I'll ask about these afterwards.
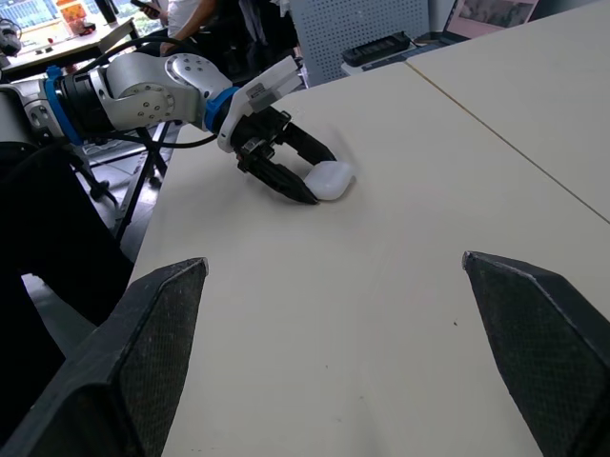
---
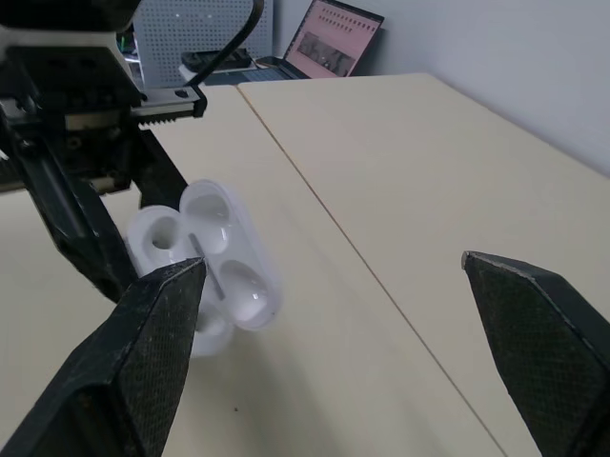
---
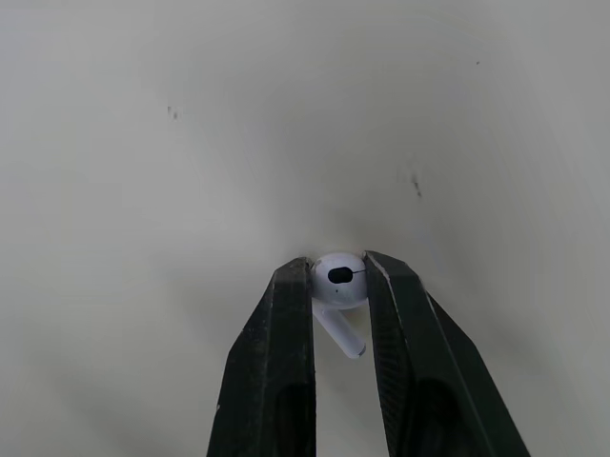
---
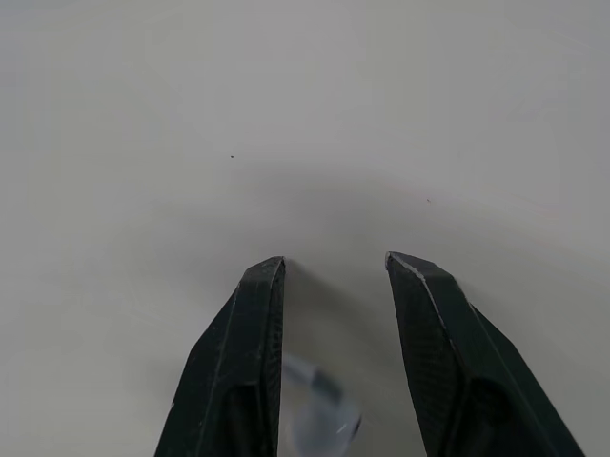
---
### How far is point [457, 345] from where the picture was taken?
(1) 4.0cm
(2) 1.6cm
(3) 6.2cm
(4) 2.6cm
(3) 6.2cm

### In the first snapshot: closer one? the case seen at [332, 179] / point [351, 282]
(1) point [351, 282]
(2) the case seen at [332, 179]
(1) point [351, 282]

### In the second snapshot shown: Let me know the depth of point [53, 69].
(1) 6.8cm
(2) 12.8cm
(2) 12.8cm

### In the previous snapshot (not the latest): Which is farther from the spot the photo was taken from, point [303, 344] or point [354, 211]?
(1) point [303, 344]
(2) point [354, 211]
(2) point [354, 211]

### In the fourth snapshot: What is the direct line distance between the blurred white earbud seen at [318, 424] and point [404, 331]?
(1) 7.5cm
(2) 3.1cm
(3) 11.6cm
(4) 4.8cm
(2) 3.1cm

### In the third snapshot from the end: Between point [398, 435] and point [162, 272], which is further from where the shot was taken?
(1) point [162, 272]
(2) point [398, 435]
(2) point [398, 435]

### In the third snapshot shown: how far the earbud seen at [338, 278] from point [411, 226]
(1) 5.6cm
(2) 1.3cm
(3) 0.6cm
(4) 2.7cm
(4) 2.7cm

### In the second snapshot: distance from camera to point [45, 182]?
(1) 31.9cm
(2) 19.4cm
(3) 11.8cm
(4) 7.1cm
(3) 11.8cm

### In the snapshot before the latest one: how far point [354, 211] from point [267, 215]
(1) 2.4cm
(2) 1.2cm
(1) 2.4cm

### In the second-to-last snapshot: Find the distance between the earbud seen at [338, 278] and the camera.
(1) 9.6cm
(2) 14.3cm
(1) 9.6cm

